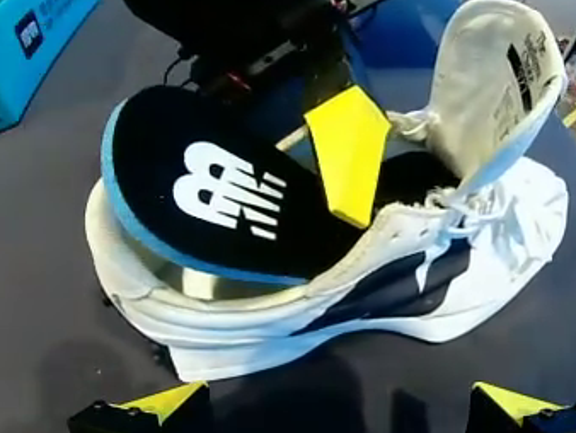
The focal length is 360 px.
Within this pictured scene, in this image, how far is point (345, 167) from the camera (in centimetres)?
10.6

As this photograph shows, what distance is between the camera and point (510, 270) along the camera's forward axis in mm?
172

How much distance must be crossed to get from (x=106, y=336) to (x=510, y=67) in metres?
0.26

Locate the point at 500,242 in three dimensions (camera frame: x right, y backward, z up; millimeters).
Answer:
(115, -171, -13)

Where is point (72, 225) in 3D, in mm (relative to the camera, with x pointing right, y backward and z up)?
(-176, -255, -3)

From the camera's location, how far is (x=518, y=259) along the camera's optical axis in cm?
16.9

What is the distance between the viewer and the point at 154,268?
127mm

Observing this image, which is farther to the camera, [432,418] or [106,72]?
[106,72]

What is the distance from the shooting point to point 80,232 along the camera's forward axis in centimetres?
25.1

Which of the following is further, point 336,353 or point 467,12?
point 336,353

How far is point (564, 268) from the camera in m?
0.22

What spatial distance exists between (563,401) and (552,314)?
0.217 feet

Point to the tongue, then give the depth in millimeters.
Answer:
[498, 46], 107 millimeters

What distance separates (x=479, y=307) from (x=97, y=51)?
1.703 ft

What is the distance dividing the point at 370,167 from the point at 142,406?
0.10 m

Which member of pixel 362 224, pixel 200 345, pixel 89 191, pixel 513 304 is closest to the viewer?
pixel 362 224

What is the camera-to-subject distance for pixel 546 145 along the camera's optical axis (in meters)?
0.30

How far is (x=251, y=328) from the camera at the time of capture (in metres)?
0.14
